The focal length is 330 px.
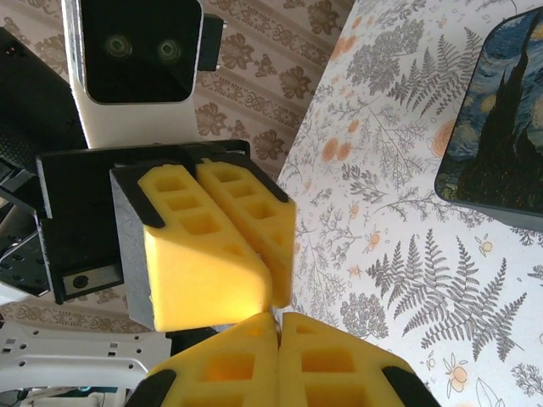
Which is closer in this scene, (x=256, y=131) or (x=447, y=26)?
(x=447, y=26)

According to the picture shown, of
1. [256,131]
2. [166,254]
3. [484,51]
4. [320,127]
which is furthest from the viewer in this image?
[256,131]

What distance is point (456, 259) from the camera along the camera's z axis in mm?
279

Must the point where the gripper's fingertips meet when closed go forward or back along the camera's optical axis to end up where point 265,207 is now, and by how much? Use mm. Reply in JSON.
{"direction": "forward", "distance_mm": 26}

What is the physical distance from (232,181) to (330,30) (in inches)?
26.45

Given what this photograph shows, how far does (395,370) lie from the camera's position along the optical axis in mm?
61

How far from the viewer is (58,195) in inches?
4.81

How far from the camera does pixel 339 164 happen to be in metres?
0.483

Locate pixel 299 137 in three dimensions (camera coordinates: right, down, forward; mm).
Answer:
(48, -125, 635)

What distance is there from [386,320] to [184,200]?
281mm

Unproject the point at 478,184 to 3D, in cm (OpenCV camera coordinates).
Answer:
(12.5, -1.2, 20.1)

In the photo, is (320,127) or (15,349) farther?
(320,127)

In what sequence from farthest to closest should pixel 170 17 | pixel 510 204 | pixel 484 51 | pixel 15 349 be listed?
pixel 15 349 > pixel 484 51 > pixel 510 204 > pixel 170 17

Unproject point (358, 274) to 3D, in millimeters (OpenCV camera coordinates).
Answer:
(97, 81, 379)

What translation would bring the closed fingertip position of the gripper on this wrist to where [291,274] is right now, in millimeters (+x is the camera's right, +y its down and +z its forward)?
(4, -15, 3)

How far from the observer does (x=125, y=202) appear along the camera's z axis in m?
0.102

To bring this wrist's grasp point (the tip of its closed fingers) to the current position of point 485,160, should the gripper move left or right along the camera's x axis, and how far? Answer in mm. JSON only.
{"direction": "right", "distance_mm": 128}

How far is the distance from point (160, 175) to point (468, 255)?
25.8 centimetres

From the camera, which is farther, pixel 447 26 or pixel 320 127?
pixel 320 127

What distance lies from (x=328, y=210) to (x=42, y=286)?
343 millimetres

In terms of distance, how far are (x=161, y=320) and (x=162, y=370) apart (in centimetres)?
3.6

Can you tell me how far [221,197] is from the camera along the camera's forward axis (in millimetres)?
117

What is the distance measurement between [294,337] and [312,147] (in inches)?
20.45

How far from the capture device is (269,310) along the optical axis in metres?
0.093

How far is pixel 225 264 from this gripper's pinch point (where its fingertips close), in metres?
0.024

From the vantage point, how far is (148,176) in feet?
0.376

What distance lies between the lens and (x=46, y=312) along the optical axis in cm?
63.2
